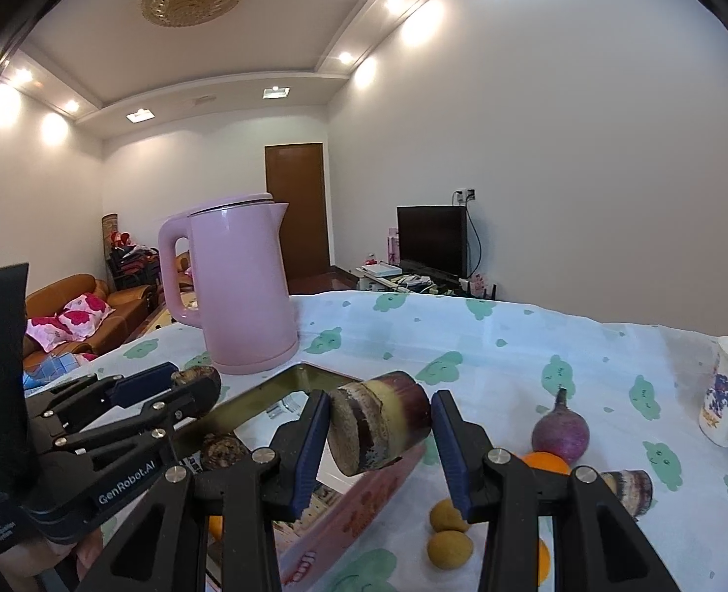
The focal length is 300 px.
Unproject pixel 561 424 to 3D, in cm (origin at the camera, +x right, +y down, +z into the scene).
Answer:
(14.5, 9.3, 17.4)

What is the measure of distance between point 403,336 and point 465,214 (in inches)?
57.55

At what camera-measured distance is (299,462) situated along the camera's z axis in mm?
73

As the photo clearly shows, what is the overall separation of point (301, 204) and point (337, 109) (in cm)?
149.4

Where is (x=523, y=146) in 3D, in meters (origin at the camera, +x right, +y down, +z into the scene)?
(0.806, -0.794, 1.273)

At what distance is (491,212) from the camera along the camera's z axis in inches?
62.58

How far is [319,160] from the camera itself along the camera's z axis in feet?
13.767

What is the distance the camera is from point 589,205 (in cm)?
101.1

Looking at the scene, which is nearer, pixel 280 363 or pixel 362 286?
pixel 280 363

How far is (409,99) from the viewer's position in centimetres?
210.9

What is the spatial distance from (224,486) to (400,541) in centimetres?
14.3

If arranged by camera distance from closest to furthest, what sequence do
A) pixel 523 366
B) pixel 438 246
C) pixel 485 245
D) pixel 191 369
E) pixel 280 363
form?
pixel 191 369 → pixel 523 366 → pixel 280 363 → pixel 485 245 → pixel 438 246

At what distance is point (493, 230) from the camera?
1601mm

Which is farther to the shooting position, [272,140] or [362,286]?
[272,140]

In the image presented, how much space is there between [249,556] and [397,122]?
109.86 inches

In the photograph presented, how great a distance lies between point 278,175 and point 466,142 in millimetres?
3125

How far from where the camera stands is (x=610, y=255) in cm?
95.0

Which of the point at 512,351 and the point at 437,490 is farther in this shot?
the point at 512,351

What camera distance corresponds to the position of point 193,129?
340.5 cm

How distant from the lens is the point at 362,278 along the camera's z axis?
2591 millimetres

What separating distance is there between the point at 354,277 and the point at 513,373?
357.3 centimetres

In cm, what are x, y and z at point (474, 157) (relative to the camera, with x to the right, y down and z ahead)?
(65.6, -85.8, 161.8)

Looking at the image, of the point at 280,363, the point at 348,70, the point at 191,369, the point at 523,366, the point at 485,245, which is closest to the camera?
the point at 191,369
